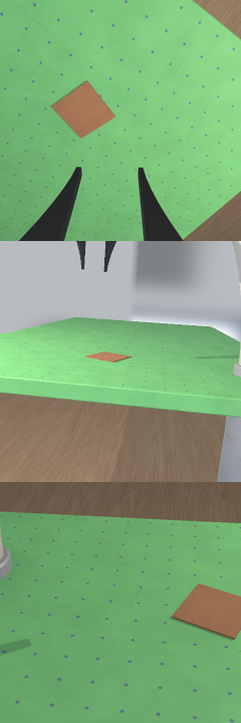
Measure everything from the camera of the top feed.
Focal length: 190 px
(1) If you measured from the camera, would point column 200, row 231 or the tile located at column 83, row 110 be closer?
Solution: The tile located at column 83, row 110 is in front.
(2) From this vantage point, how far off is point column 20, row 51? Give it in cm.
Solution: I'd say 30.1 cm.
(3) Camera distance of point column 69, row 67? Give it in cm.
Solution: It's 31.1 cm away.
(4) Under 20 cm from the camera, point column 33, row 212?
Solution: Nope.
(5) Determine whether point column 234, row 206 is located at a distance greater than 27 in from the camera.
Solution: Yep.
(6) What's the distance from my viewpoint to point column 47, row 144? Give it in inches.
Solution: Around 14.9 in.
